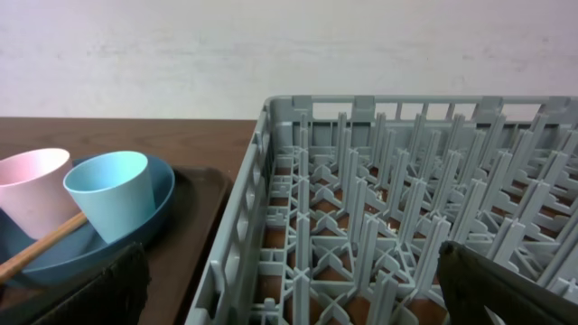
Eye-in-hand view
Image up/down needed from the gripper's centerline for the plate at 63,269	down
